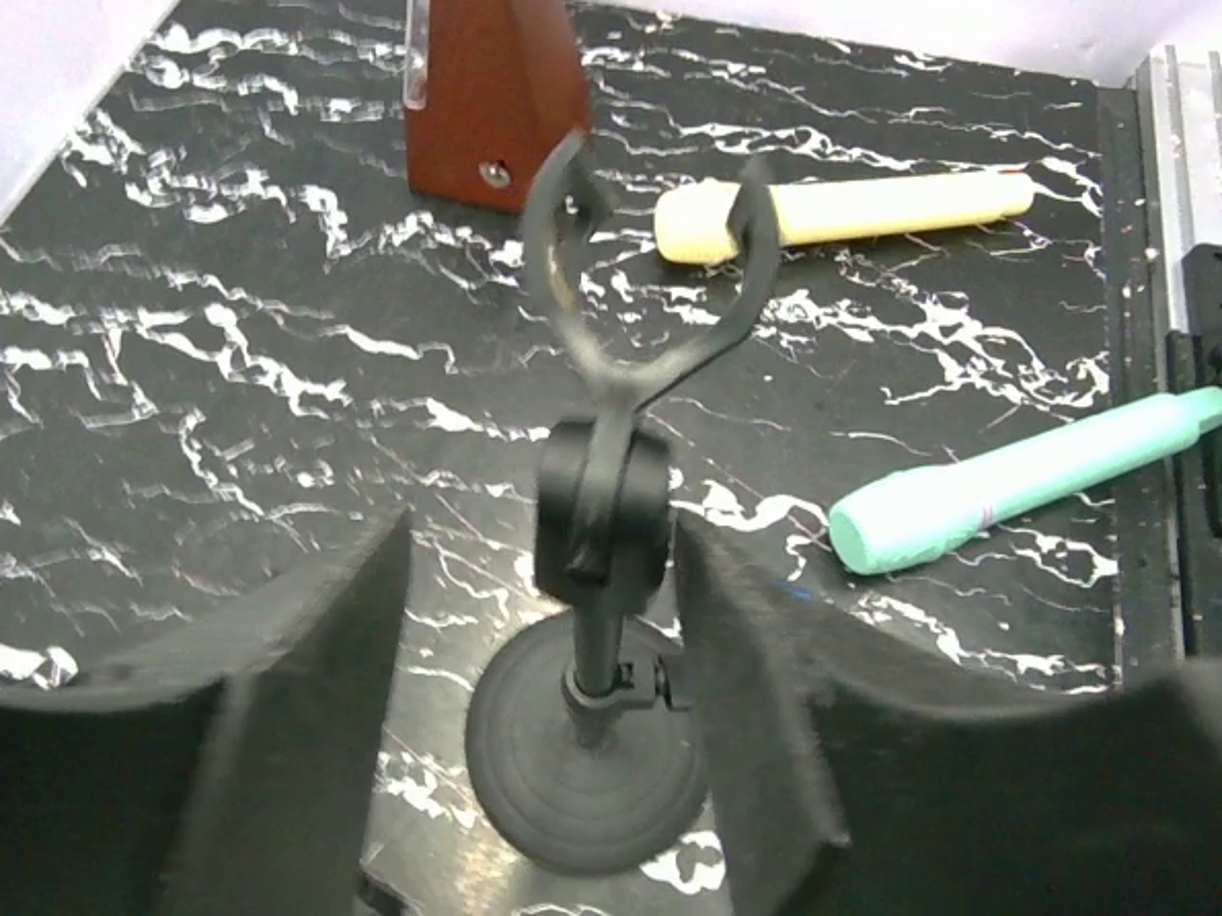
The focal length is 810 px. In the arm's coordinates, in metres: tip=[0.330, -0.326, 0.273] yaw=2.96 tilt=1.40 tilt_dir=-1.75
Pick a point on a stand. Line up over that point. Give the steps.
Stand: at (586, 773)
Going straight down, the gripper lands at: (559, 745)
Error right in the image ≈ 0.013 m
Error up in the image ≈ -0.013 m
Image right, in the arm's axes = (cos(yaw), sin(yaw)) = (cos(2.96), sin(2.96)) = (-0.984, 0.181)
Image up, in the arm's axes = (-sin(yaw), cos(yaw)) = (-0.181, -0.984)
Move = error right · image right + error up · image up = 0.013 · (-0.984, 0.181) + (-0.013) · (-0.181, -0.984) = (-0.010, 0.015) m
Target = tip + move = (0.330, -0.326) + (-0.010, 0.015) = (0.320, -0.311) m
Distance to move = √((-0.010)² + 0.015²) = 0.018 m
Already lined up (within 0.02 m)? 0.018 < 0.02, so yes
